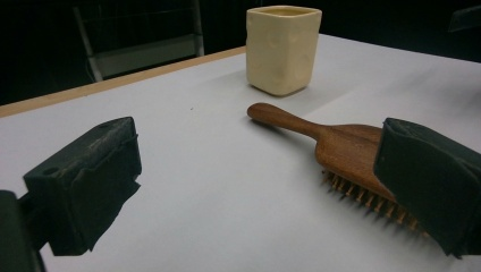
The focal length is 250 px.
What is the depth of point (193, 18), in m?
1.80
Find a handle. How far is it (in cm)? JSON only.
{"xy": [264, 112], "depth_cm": 28.3}
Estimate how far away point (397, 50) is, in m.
0.55
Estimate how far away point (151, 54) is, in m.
1.72
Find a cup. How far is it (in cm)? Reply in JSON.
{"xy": [283, 25], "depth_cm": 30.0}
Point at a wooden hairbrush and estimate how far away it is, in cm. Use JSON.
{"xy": [347, 142], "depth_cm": 20.5}
